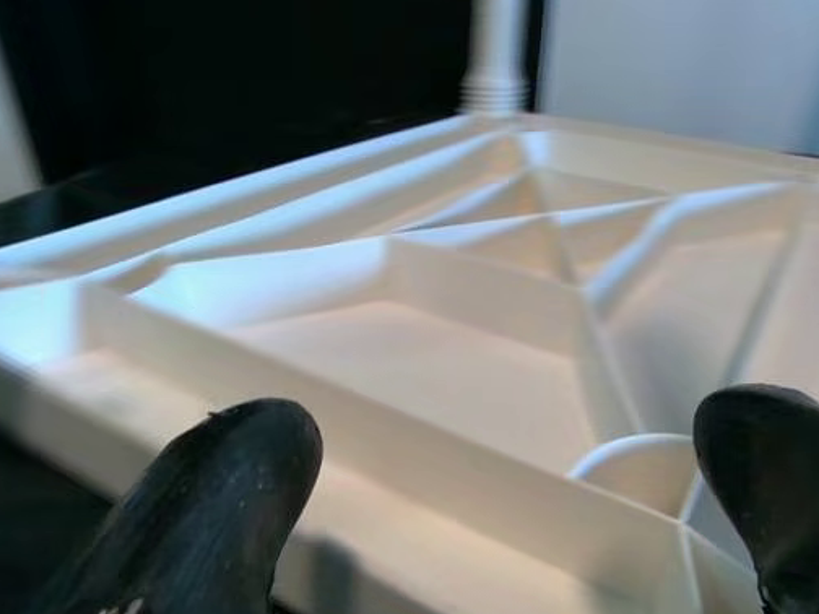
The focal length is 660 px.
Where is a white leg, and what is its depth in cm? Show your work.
Pixel: (494, 85)
Edge pixels: (472, 46), (522, 46)
Size in pixels = 522 - 472 = 50 px
Real size ≈ 4.1 cm
Distance from the camera = focal length * real size / size in pixels = 660 * 4.1 / 50 = 54.1 cm
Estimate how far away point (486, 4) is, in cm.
49.8
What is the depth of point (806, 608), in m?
0.072
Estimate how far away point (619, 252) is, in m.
0.286
